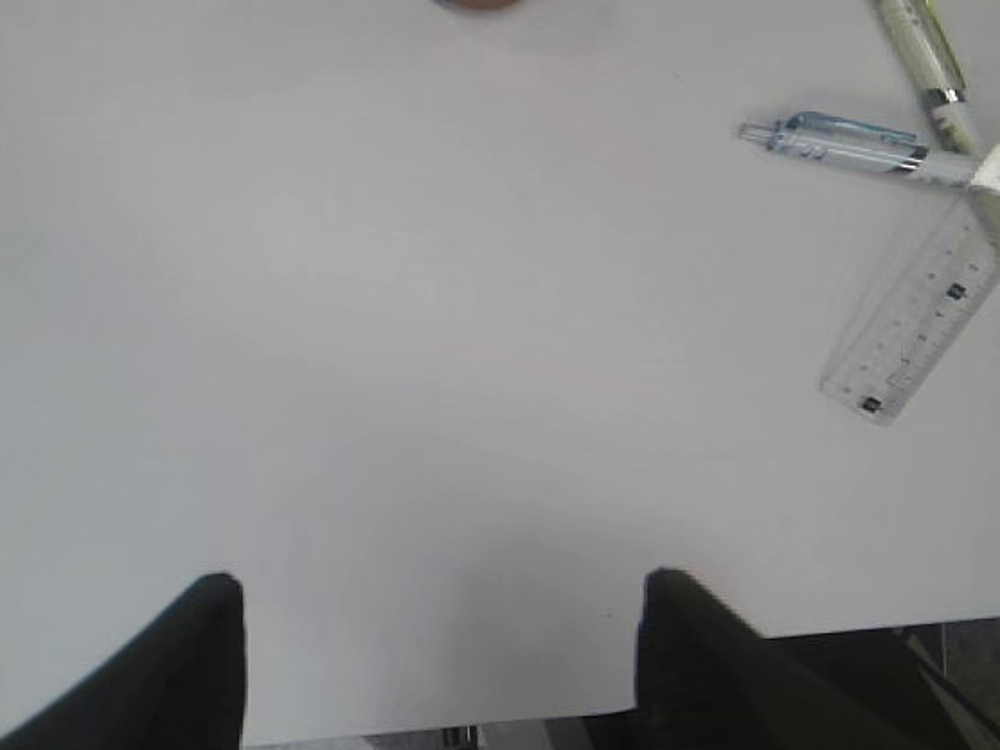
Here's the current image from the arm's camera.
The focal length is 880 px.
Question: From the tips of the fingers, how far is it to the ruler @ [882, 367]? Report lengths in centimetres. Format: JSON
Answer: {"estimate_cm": 28.1}

